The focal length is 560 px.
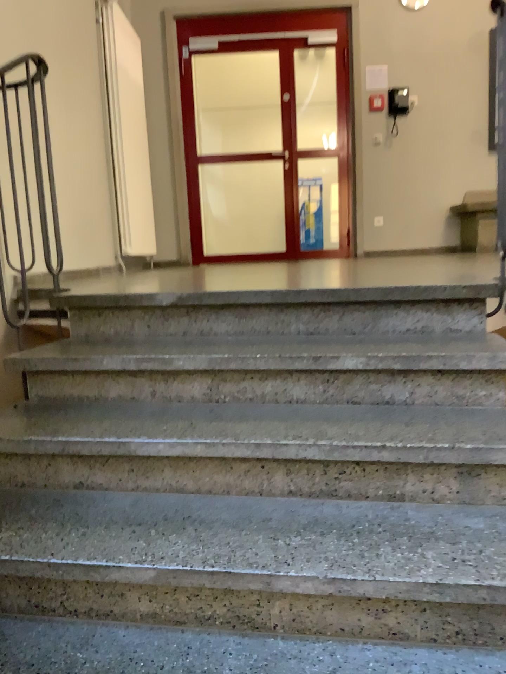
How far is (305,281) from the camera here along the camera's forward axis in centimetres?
260

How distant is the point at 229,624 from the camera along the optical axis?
1243 mm

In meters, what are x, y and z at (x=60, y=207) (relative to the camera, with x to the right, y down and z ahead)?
(-1.17, -0.74, 3.44)

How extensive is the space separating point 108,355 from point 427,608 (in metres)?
1.19

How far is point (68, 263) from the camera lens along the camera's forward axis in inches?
142

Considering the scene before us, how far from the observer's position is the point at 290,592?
3.88ft

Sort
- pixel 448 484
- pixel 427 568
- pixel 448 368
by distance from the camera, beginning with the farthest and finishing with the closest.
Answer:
pixel 448 368 > pixel 448 484 > pixel 427 568

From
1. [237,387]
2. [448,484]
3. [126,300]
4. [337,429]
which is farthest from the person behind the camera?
[126,300]

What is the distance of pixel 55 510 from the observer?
146 cm

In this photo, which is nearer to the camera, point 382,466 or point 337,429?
point 382,466

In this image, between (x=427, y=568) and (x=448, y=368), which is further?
(x=448, y=368)

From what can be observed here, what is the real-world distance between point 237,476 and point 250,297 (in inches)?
31.8

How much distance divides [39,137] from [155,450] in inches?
55.6

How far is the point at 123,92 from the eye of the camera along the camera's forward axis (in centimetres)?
453

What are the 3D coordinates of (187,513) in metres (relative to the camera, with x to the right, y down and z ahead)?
(-0.16, 0.46, 1.41)

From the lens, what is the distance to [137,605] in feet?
4.19

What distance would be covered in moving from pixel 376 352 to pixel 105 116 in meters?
3.53

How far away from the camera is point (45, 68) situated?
2.24 meters

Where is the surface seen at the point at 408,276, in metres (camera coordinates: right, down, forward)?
(0.62, -0.21, 2.25)

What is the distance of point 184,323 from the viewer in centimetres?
202

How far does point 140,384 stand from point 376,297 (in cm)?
87

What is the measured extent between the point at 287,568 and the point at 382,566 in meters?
0.19

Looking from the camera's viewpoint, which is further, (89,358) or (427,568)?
(89,358)
